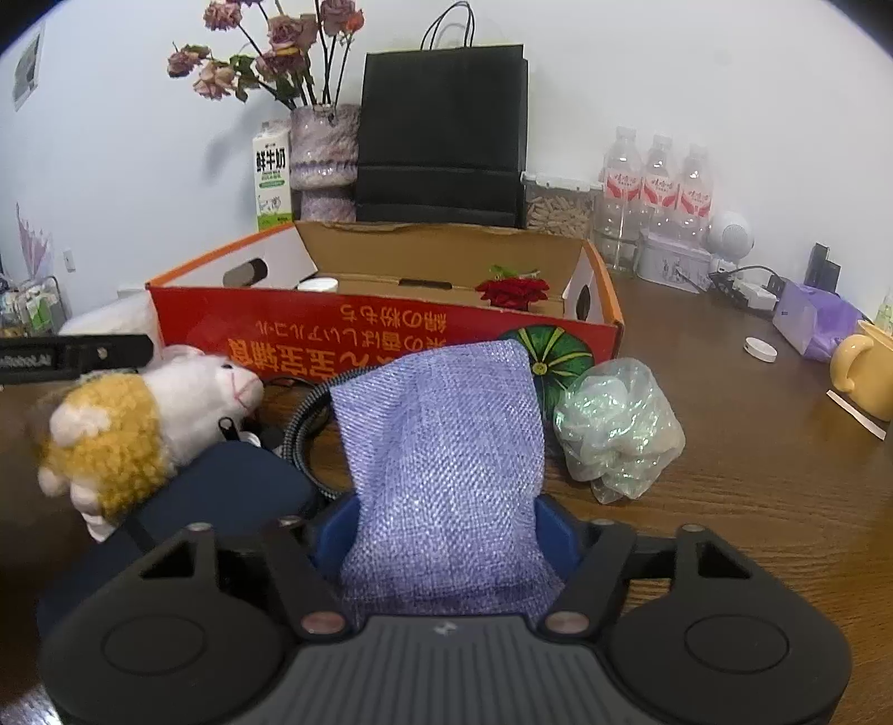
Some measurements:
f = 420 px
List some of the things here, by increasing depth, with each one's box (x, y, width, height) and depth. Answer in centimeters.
1. sheep plush toy: [38, 354, 225, 187], 12.2 cm
2. iridescent plastic bag: [554, 358, 131, 146], 16.4 cm
3. red cardboard box: [147, 222, 476, 191], 21.4 cm
4. red fabric rose: [476, 277, 73, 34], 34.1 cm
5. clear plastic bottle: [676, 144, 37, 103], 50.9 cm
6. clear plastic bottle: [641, 134, 38, 105], 51.3 cm
7. black paper bag: [356, 45, 171, 181], 51.4 cm
8. clear plastic bottle: [597, 127, 45, 142], 51.7 cm
9. flower vase: [290, 104, 69, 117], 54.2 cm
10. milk carton: [253, 122, 40, 108], 58.8 cm

